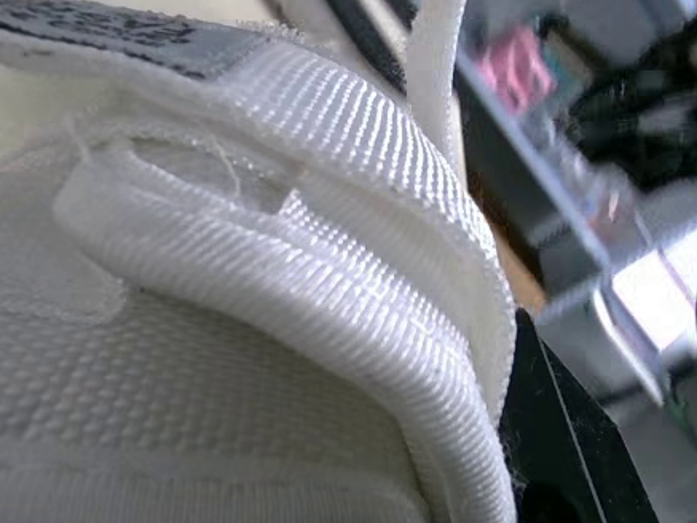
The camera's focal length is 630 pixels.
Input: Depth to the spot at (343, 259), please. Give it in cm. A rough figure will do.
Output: Its depth is about 5 cm.
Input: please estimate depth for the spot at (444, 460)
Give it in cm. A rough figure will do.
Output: That's 5 cm.
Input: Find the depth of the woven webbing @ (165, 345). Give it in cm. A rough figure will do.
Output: About 6 cm from the camera.
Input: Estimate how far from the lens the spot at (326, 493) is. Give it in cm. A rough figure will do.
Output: Around 5 cm.
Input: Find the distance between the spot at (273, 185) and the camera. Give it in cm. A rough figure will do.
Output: Looks like 6 cm.
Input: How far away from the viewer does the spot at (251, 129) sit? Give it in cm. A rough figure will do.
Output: The depth is 6 cm.
